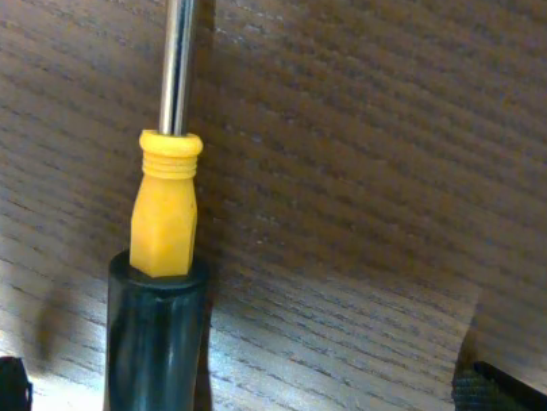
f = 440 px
[request] how far to the metal shaft at pixel (x=181, y=68) from the fingertips
a) 7 cm
b) 10 cm
[reply] a
